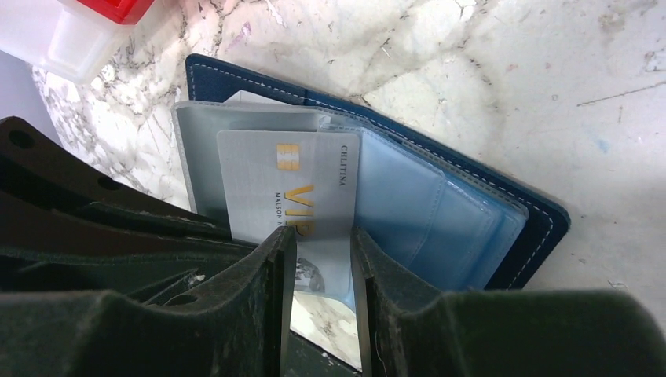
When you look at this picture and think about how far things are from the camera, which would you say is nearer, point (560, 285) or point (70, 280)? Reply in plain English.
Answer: Comparing point (560, 285) with point (70, 280), the nearer to the camera is point (560, 285).
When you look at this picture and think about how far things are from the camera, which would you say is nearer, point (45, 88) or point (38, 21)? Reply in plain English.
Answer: Comparing point (45, 88) with point (38, 21), the nearer to the camera is point (38, 21).
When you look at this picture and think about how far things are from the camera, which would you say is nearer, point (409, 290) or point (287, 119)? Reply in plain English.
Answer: Comparing point (409, 290) with point (287, 119), the nearer to the camera is point (409, 290).
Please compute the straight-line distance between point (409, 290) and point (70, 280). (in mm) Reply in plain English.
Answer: Between point (409, 290) and point (70, 280), the distance is 131 mm.
